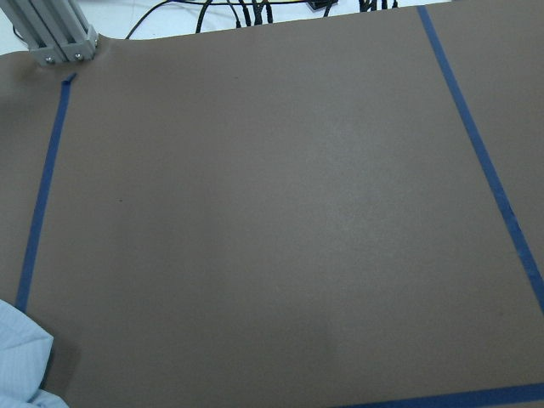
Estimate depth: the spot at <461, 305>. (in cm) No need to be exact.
29
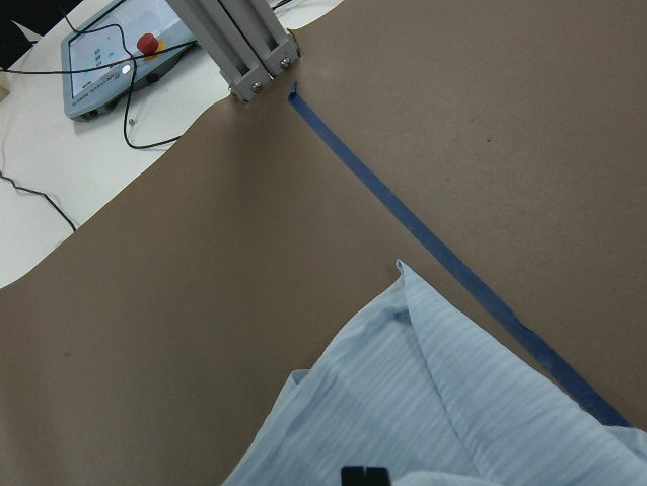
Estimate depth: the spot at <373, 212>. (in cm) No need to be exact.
32
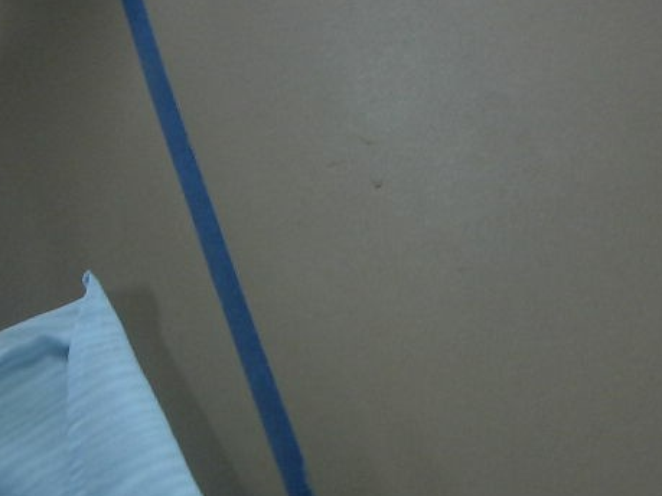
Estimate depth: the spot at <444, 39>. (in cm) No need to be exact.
31
